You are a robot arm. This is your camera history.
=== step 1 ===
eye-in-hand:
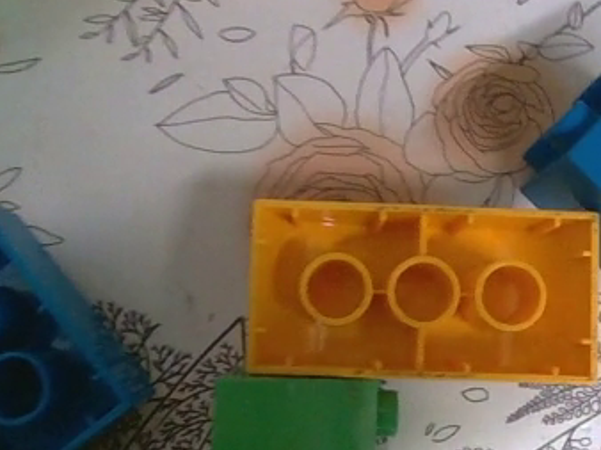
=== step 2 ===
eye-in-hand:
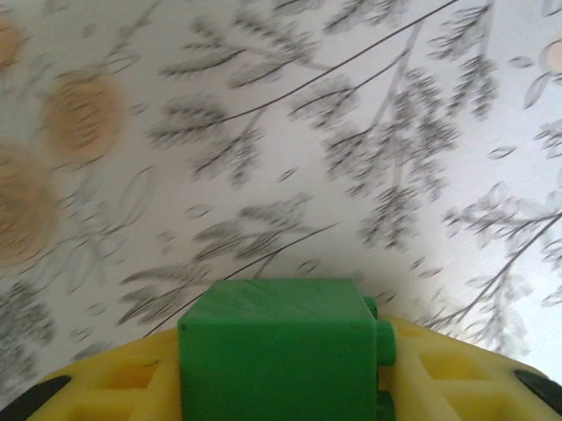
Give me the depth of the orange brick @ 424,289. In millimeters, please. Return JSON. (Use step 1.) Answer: {"estimate_mm": 129}
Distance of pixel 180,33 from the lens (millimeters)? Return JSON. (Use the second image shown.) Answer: {"estimate_mm": 103}
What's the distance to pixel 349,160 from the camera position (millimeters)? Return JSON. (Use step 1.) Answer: {"estimate_mm": 152}
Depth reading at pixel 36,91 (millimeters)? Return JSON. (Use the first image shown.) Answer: {"estimate_mm": 157}
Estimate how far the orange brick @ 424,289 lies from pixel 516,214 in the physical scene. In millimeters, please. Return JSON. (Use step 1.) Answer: {"estimate_mm": 22}
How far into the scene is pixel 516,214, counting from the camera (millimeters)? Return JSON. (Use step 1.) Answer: {"estimate_mm": 125}
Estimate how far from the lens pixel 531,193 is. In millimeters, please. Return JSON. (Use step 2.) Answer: {"estimate_mm": 91}
